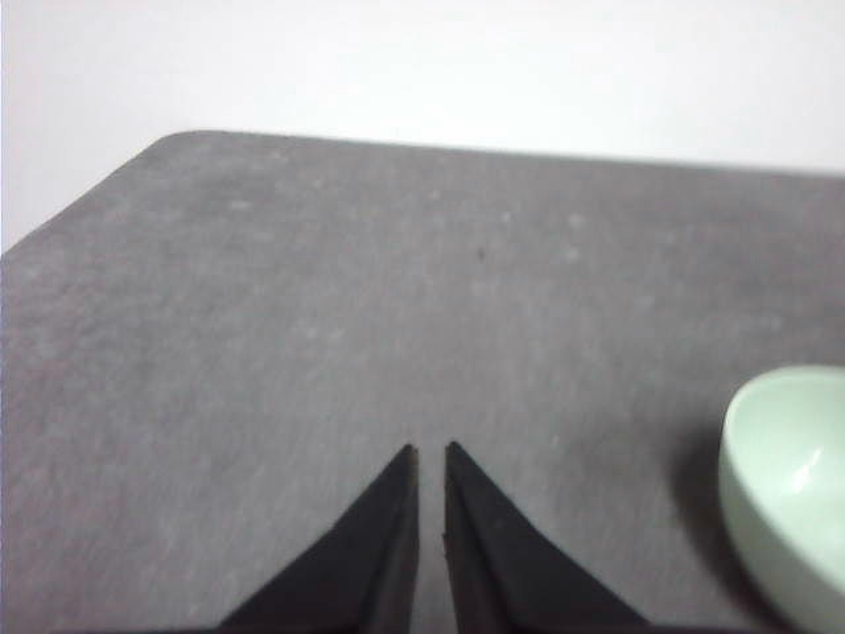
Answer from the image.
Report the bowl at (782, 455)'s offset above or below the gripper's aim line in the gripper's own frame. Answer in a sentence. The up/down offset of the bowl at (782, 455) from the tool axis, in the gripper's own frame, is 89 millimeters down.
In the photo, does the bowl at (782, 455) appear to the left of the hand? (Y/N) N
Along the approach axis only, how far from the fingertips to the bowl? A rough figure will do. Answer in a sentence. In the gripper's forward direction, the gap from the tips to the bowl measures 138 millimeters.
